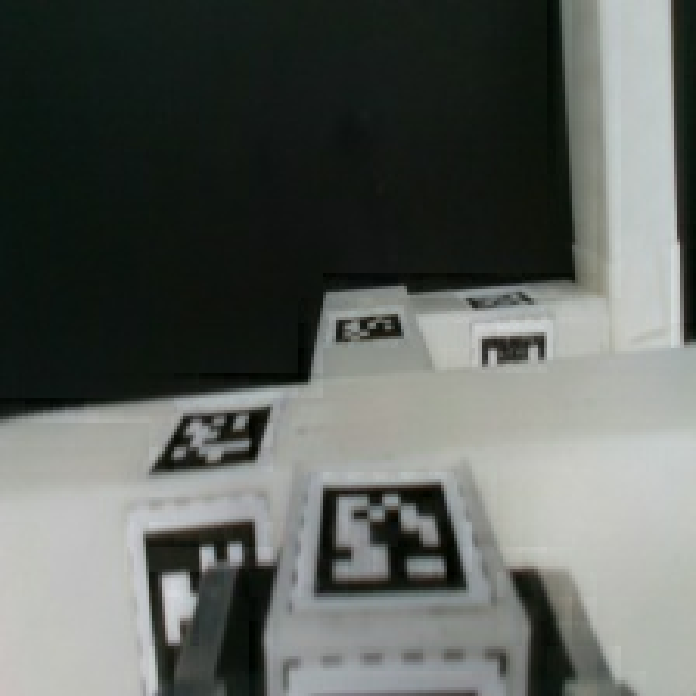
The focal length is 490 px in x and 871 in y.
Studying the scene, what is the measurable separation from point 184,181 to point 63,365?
0.066m

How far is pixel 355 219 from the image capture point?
7.20 inches

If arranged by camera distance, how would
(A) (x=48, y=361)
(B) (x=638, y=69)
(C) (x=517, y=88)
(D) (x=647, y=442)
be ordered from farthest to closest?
(A) (x=48, y=361) > (C) (x=517, y=88) > (B) (x=638, y=69) > (D) (x=647, y=442)

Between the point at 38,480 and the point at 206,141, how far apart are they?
10.2 cm

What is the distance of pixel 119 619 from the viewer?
98 millimetres

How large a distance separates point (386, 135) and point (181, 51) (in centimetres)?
7.6

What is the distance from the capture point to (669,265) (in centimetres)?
15.0

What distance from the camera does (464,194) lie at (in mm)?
180

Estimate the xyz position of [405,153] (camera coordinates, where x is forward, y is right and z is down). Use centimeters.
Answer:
(17.9, 1.9, -3.9)

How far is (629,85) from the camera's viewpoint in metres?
0.144

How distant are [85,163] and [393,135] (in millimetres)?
116

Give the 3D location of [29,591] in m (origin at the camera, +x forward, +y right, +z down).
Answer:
(0.098, -0.065, 0.028)

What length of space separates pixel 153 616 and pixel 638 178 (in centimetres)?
14.6

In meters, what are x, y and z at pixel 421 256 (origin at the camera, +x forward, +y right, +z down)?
(0.183, 0.025, -0.018)

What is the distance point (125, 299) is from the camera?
0.630ft

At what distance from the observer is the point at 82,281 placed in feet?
0.630

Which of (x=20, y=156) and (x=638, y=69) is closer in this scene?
(x=638, y=69)

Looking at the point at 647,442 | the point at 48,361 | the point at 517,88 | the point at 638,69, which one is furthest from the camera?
the point at 48,361

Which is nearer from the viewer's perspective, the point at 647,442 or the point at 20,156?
the point at 647,442

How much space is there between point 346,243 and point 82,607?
0.369 feet

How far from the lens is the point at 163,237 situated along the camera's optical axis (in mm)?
188

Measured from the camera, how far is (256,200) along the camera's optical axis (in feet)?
0.604

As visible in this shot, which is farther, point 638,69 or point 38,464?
point 638,69
